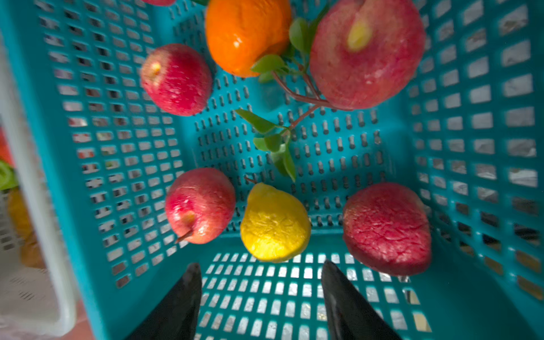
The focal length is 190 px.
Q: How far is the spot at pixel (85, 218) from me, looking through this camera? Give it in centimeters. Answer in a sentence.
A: The estimated depth of the spot at pixel (85, 218) from the camera is 13.4 cm.
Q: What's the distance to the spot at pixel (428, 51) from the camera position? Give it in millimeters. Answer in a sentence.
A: Along the camera's viewing axis, the spot at pixel (428, 51) is 103 mm out.
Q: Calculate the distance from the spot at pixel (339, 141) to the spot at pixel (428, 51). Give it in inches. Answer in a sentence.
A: A string stretched from the spot at pixel (339, 141) to the spot at pixel (428, 51) would measure 2.9 in.
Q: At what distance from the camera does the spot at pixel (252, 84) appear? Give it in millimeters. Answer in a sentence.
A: The spot at pixel (252, 84) appears at a camera distance of 172 mm.
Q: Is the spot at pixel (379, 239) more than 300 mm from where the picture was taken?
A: nope
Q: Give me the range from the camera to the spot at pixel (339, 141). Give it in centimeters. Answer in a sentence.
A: From where the picture was taken, the spot at pixel (339, 141) is about 15.8 cm away.
